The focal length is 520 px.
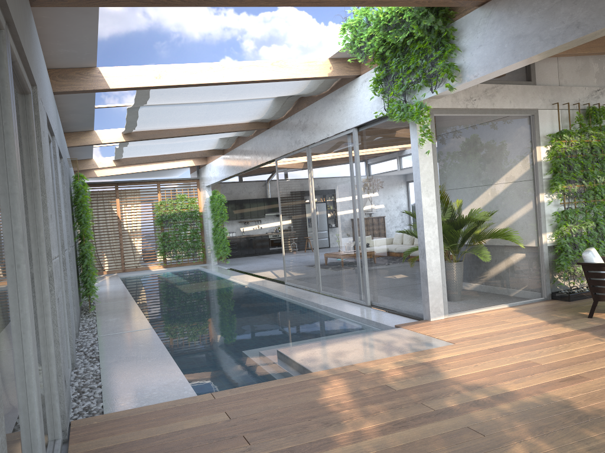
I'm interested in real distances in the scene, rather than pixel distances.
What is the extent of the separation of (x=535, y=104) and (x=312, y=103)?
3.72 m

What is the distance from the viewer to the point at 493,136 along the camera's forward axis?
6.99m

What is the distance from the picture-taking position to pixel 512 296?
23.2 ft

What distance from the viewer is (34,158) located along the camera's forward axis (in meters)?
3.55

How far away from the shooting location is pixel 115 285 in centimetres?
1365

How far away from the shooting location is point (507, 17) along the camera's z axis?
4.98m

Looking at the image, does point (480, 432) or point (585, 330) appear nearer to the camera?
point (480, 432)

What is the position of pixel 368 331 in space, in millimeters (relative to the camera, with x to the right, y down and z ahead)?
(839, 1323, 6610)

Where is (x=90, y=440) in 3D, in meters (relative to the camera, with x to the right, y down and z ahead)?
(-1.46, 1.47, 3.59)

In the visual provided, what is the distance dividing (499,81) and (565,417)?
16.1 ft

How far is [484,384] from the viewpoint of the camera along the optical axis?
411 cm

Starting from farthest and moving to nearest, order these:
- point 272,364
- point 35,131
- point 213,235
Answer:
point 213,235 → point 272,364 → point 35,131

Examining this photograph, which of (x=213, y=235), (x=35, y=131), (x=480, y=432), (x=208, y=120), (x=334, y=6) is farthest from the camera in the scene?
(x=213, y=235)

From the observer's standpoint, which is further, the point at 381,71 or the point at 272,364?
the point at 381,71

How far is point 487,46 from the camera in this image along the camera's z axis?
524 centimetres

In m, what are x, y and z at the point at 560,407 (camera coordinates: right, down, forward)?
(1.74, 1.23, 3.53)

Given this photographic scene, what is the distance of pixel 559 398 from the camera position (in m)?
3.70

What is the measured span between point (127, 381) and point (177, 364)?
0.82m

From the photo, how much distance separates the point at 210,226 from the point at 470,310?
12.6 metres

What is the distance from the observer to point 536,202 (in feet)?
23.8

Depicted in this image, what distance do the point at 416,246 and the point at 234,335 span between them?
2662 millimetres

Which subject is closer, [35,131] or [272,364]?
[35,131]

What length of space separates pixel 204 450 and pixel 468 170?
4.98m
